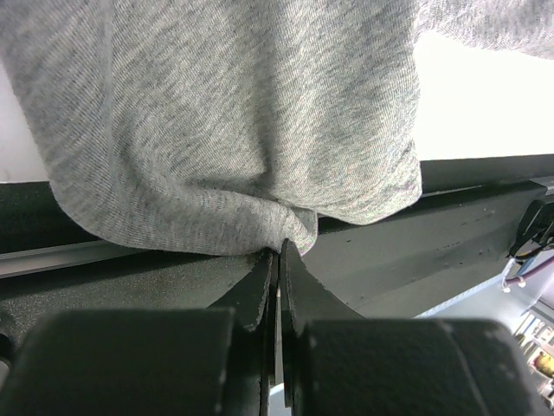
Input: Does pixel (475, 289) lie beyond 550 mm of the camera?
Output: Nope
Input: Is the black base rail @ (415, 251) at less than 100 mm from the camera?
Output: Nope
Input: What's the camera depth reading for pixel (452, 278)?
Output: About 310 mm
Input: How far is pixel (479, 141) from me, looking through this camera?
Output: About 213 mm
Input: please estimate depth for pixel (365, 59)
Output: About 111 mm
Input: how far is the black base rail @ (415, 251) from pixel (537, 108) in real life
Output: About 132 mm
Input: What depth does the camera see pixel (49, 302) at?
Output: About 106 mm
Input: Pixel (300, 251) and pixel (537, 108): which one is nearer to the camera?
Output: Pixel (300, 251)
